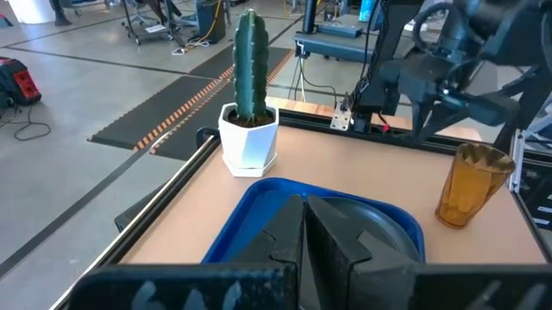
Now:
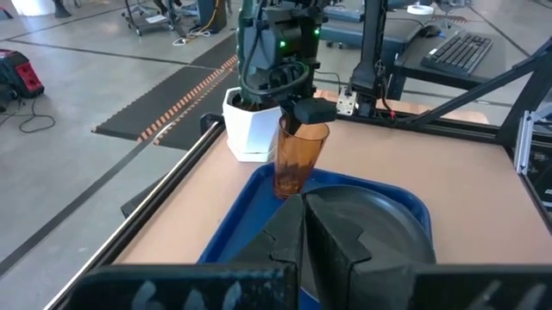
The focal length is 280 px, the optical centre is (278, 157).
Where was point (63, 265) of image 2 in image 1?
[53, 277]
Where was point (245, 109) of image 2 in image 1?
[240, 125]
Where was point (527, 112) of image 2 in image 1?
[518, 130]
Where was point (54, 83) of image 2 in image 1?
[52, 91]
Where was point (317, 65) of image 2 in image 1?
moved
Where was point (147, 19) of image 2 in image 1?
[147, 29]
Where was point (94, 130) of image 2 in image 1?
[90, 139]
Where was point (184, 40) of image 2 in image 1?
[182, 50]
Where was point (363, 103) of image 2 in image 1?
[358, 119]
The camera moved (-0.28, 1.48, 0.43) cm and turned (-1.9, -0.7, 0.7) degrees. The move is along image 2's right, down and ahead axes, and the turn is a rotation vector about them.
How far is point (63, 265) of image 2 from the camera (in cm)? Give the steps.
Match in image 1: (53, 277)
Lens distortion: small
Corrected for the turn = (53, 277) rotated by (1.9, 0.7, -0.7) degrees = (63, 268)
Parallax in y = 268 - 265 = 3 px, too small to triangulate
Depth by eye ≈ 142.4 cm
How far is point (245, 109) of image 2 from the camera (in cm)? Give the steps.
Match in image 1: (240, 125)
Lens distortion: small
Corrected for the turn = (240, 125) rotated by (1.9, 0.7, -0.7) degrees = (243, 116)
Parallax in y = 116 - 109 = 7 px, too small to triangulate
Depth by eye ≈ 61.7 cm
